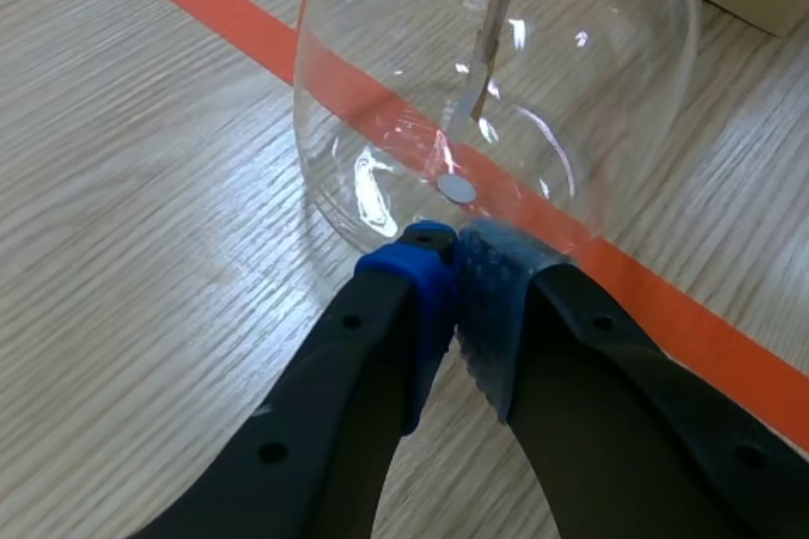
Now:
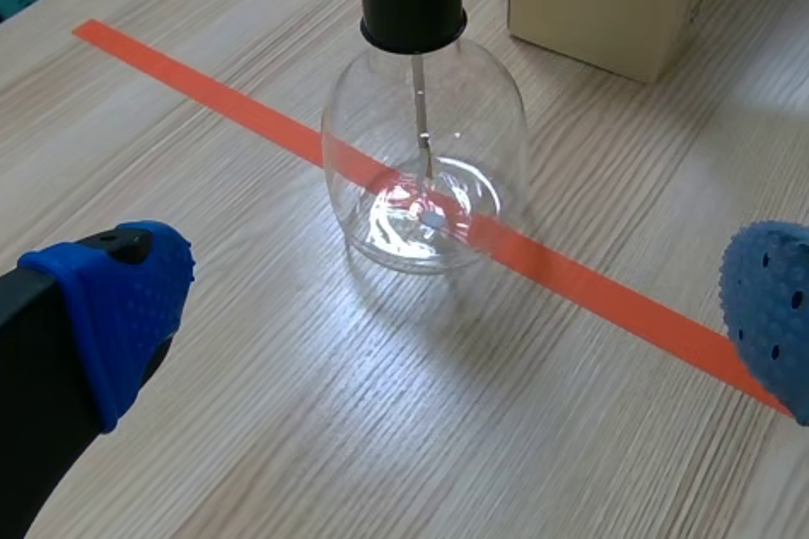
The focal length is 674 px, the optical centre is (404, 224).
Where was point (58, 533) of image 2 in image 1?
out of view
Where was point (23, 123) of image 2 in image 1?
out of view
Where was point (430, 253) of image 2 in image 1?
hidden
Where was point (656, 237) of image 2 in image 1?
out of view
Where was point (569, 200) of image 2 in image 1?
[674, 191]
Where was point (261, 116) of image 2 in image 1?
out of view
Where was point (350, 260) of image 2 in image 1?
[311, 239]
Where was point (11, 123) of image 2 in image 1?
out of view
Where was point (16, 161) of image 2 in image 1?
out of view
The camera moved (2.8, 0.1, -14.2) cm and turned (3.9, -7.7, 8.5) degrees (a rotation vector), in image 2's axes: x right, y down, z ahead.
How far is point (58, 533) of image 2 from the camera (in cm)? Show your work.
Same point in image 1: out of view, so can't triangulate
Estimated depth ≈ 26.7 cm
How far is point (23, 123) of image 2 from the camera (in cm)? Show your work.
Same point in image 1: out of view, so can't triangulate
Estimated depth ≈ 42.4 cm
